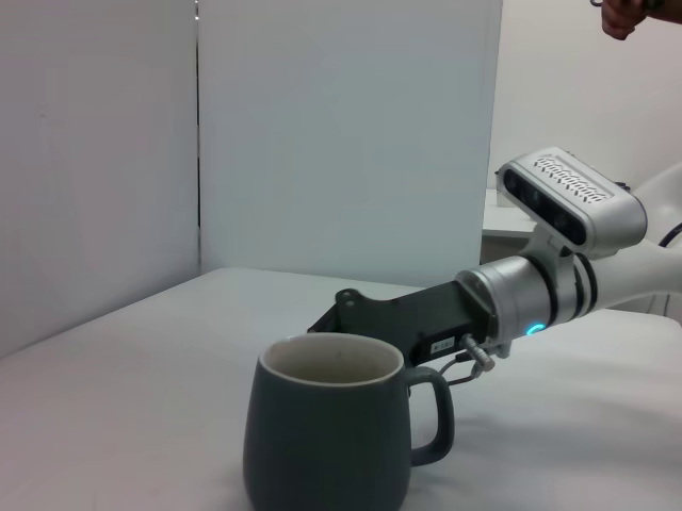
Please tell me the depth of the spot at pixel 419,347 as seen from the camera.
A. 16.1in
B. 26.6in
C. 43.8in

A.

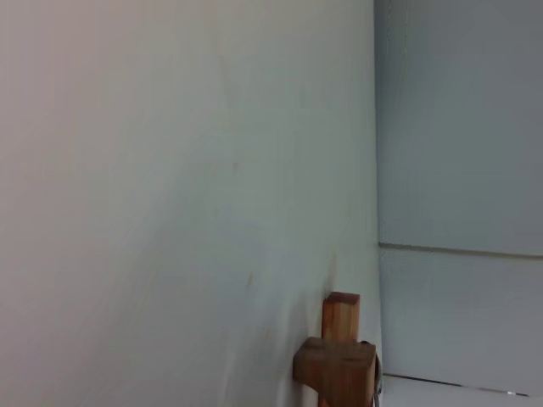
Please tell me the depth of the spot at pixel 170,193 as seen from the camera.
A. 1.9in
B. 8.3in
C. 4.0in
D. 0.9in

C.

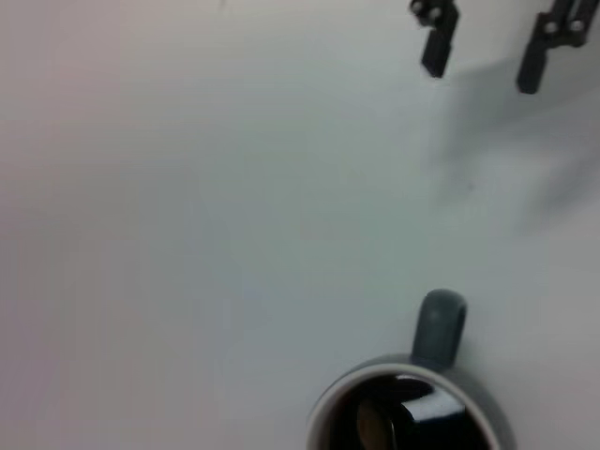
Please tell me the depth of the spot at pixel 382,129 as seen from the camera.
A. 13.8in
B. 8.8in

A.

